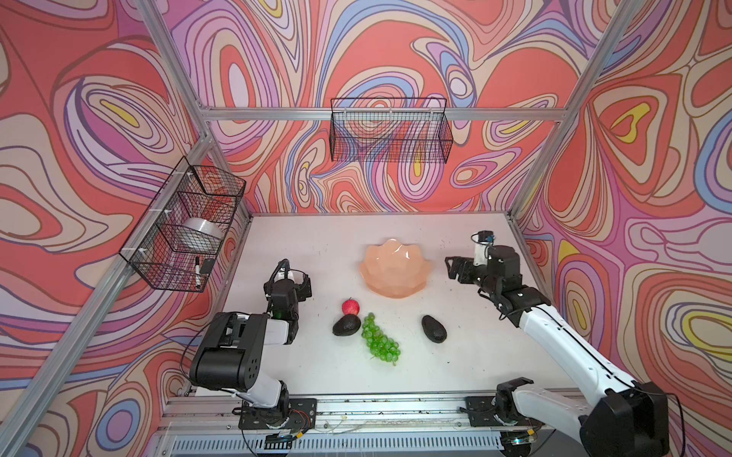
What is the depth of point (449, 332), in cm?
89.2
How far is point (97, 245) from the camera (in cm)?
58.0
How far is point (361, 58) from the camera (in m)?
0.826
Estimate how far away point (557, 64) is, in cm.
83.8
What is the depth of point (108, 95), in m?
0.606
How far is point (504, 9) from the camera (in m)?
0.746
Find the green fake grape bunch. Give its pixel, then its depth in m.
(386, 349), 0.822 m
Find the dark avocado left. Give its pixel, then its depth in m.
(347, 325), 0.854 m
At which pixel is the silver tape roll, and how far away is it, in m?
(214, 230), 0.753 m
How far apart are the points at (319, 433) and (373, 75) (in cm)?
102.8
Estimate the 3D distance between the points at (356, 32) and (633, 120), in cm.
76.0
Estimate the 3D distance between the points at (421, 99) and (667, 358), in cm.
93.2
